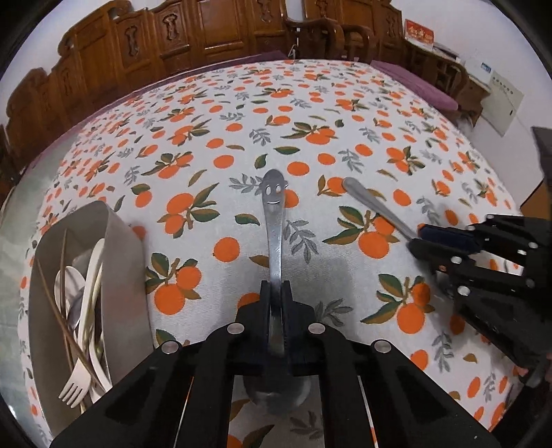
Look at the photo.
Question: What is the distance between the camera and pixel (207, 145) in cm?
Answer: 22.8 cm.

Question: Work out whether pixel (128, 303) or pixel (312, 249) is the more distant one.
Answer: Pixel (312, 249).

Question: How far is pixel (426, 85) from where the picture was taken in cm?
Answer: 66.2 cm.

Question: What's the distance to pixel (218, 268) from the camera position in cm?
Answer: 15.4 cm.

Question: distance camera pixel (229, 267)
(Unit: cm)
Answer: 15.4 cm.

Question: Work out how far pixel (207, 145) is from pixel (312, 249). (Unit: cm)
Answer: 17.4 cm.

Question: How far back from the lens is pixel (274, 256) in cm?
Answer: 14.5 cm.

